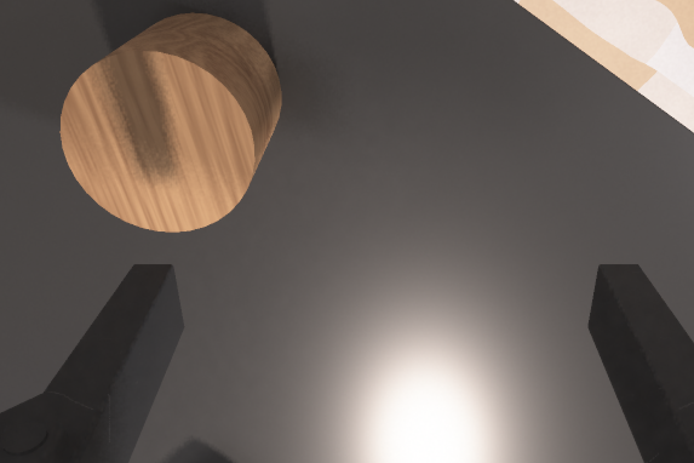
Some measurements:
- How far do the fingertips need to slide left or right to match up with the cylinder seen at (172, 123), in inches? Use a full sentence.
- The left/right gap between the gripper fingers and the cylinder seen at (172, 123) measures 1.5 inches left.
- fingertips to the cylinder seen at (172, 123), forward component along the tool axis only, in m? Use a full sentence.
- Looking down the gripper's axis, the fingertips are behind the cylinder seen at (172, 123) by 0.018 metres.
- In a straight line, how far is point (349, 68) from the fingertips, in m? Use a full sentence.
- The gap from the gripper tips to point (349, 68) is around 0.057 metres.
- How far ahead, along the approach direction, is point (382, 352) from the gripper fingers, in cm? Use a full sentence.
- Along where the gripper points, the separation between its tips and point (382, 352) is 4.8 centimetres.
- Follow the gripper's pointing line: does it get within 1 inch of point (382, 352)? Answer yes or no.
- No.
